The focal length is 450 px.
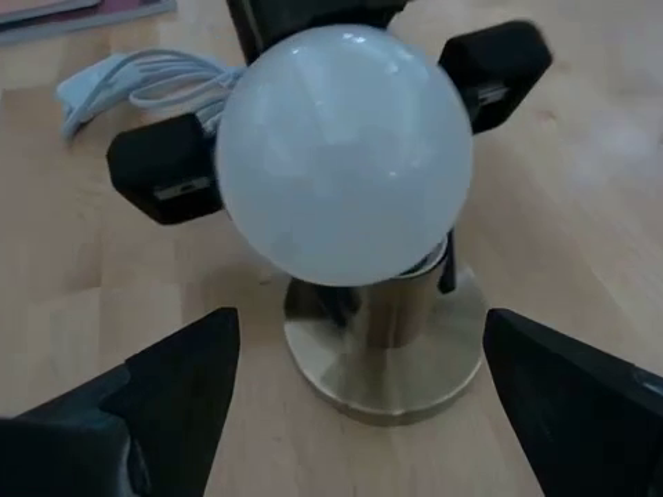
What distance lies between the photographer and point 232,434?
198mm

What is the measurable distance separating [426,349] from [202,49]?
297 mm

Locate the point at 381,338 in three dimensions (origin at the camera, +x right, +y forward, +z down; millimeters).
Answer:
(23, 206, 41)

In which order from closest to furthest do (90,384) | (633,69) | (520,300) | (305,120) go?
(90,384) < (305,120) < (520,300) < (633,69)

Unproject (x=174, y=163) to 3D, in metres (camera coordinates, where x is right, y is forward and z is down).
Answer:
(-0.060, 0.171, -0.033)

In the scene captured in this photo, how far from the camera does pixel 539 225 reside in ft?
0.841

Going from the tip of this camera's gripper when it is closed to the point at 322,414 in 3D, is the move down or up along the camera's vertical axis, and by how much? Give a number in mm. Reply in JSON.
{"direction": "down", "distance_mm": 56}

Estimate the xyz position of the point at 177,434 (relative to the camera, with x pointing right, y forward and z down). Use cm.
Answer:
(-2.5, 7.4, 3.1)

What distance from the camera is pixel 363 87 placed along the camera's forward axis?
104 mm

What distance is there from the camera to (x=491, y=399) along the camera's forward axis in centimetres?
20.4

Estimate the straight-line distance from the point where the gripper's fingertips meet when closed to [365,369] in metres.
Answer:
0.106

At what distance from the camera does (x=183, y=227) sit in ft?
0.865

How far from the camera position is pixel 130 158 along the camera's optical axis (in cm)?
17.2

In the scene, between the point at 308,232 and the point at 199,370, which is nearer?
the point at 199,370

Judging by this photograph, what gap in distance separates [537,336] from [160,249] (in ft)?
0.710

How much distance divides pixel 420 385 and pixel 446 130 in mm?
131

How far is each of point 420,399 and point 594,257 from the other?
0.126 meters

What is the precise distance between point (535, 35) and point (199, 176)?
0.152 meters

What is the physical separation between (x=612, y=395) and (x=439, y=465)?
5.55 inches

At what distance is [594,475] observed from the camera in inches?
2.78

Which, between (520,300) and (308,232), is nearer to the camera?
(308,232)

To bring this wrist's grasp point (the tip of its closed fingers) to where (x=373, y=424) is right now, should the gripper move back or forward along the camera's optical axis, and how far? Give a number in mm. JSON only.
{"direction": "forward", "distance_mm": 90}

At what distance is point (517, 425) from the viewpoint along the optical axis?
0.306ft

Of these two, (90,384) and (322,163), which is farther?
(322,163)

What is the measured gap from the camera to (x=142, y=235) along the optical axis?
26.1 cm

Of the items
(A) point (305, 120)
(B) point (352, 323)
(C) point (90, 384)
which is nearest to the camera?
(C) point (90, 384)

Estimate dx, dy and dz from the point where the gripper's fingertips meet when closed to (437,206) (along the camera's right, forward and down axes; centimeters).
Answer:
(1.8, 0.2, -2.9)
